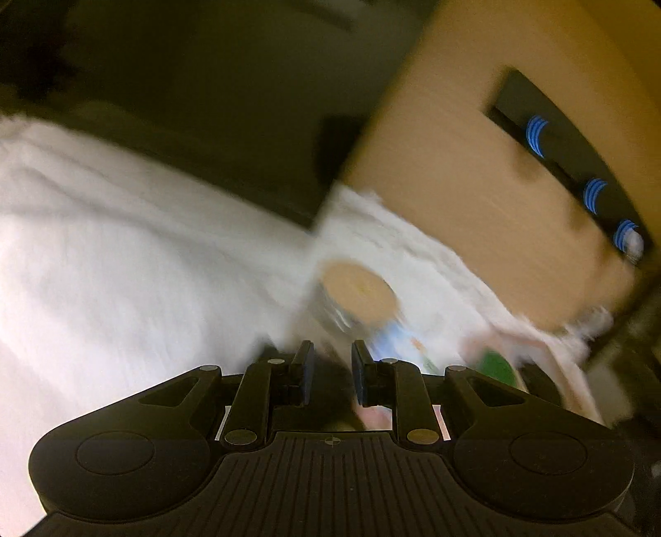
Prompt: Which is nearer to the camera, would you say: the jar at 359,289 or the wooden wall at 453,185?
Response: The jar

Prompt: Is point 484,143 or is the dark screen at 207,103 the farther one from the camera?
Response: Point 484,143

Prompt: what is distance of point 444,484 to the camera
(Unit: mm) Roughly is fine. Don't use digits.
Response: Forty-seven millimetres

